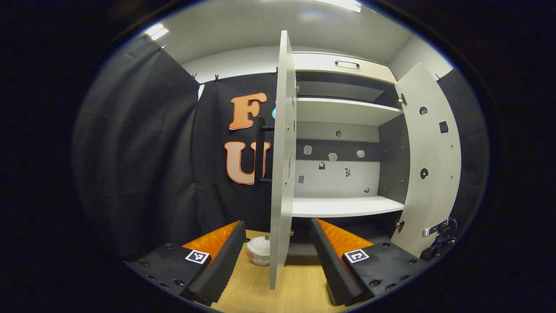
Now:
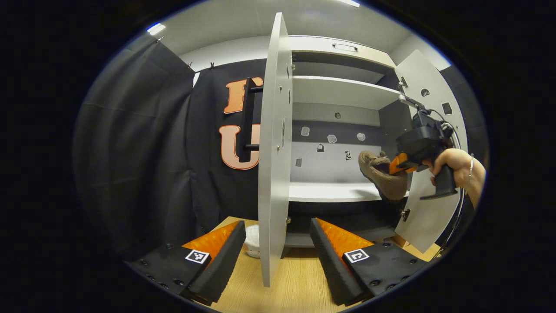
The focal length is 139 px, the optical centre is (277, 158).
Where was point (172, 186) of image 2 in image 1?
[178, 198]
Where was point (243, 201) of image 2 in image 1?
[246, 213]
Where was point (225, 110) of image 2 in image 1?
[230, 126]
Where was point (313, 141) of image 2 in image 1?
[315, 159]
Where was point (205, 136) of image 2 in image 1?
[211, 151]
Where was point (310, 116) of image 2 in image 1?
[312, 135]
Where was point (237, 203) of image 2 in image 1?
[241, 214]
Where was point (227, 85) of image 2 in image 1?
[232, 100]
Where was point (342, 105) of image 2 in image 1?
[343, 123]
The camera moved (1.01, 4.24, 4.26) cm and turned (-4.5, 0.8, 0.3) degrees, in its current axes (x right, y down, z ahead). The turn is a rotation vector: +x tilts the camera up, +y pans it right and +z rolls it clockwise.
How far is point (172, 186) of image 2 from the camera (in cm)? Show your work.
Match in image 1: (178, 198)
Lens distortion: too large to triangulate
Depth ≈ 68.5 cm
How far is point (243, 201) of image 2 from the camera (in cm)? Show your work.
Match in image 1: (246, 213)
Lens distortion: too large to triangulate
Depth ≈ 85.9 cm
